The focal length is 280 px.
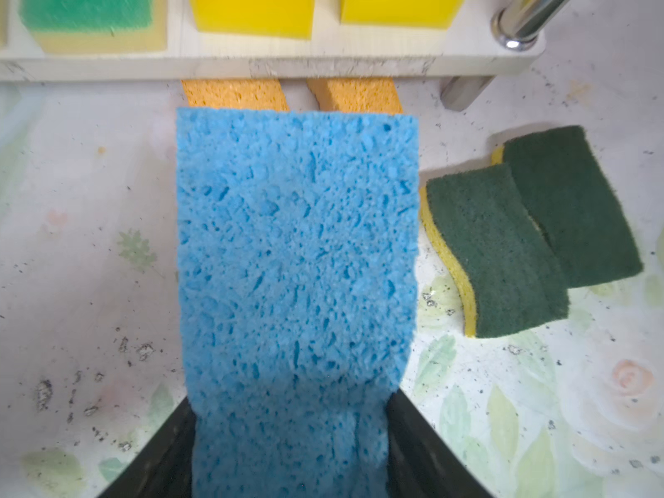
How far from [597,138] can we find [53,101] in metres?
0.466

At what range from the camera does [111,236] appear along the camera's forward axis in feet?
0.630

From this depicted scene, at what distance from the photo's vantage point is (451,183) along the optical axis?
21.7 cm

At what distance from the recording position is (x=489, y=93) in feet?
0.869

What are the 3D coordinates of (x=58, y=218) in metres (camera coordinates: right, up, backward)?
(-0.209, 0.022, -0.187)

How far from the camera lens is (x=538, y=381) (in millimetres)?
228

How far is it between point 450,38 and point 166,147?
215 millimetres

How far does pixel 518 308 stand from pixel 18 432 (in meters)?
0.343

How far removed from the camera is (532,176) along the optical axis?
8.98 inches

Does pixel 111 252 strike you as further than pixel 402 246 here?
Yes

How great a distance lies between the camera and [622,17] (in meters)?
0.304

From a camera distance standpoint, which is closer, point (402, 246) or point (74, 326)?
point (402, 246)

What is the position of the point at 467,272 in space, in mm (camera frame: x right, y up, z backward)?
(92, -15, -208)

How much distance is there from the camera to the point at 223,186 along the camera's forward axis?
7.9 centimetres

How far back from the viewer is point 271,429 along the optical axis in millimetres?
79

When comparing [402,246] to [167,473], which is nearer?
[167,473]

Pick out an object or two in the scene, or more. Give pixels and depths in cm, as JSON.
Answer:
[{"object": "light blue sponge", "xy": [296, 241], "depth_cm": 8.3}]

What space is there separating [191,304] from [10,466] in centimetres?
22.1
